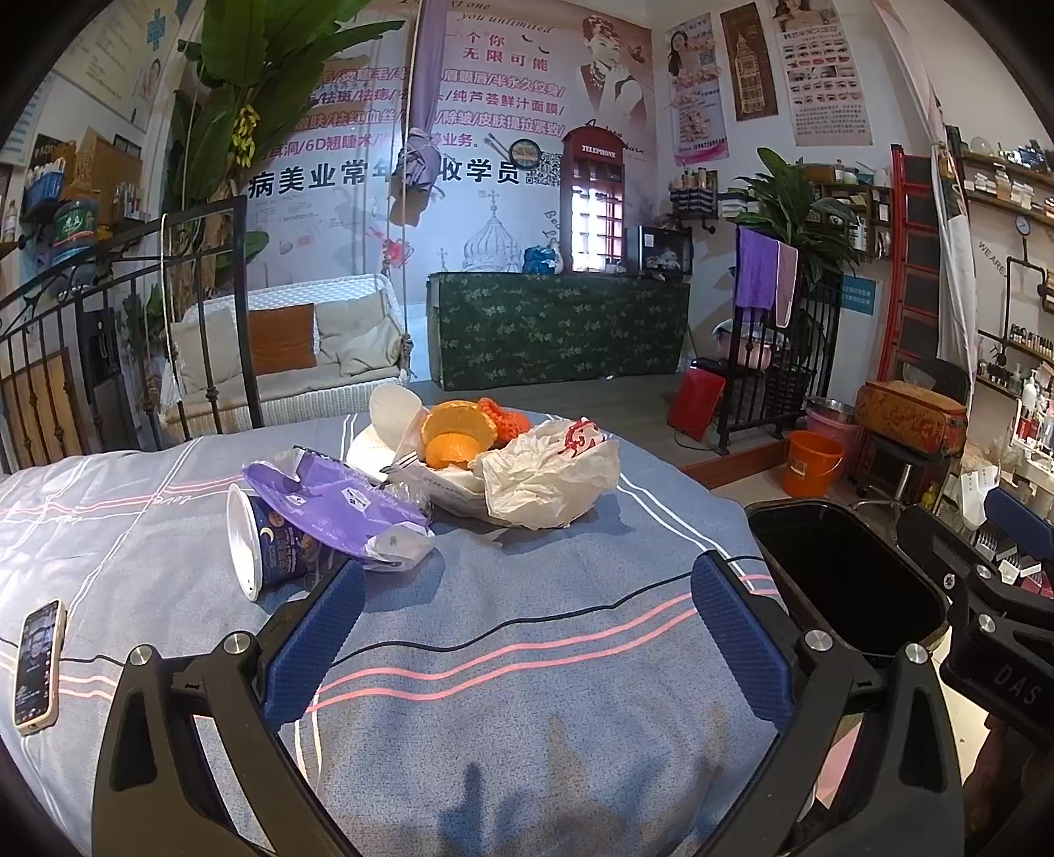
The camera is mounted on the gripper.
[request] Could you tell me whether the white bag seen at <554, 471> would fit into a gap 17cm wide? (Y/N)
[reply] Y
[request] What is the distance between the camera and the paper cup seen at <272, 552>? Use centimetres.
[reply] 24.1
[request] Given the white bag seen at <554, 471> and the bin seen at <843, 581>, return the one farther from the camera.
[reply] bin
